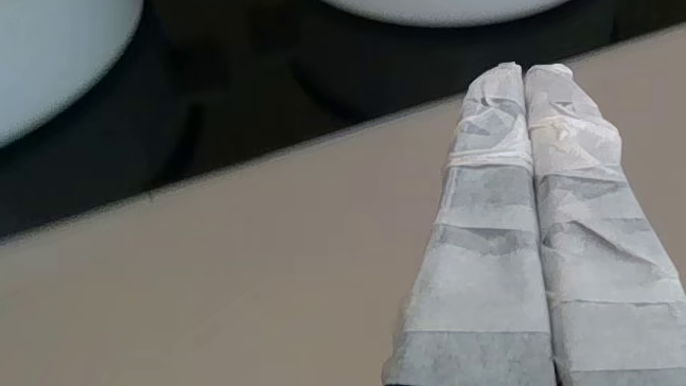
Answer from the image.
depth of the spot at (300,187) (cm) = 44.0
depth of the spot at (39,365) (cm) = 38.8
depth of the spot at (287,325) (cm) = 38.1
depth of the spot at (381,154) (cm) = 44.9
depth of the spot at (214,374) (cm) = 36.9
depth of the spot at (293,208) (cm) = 43.1
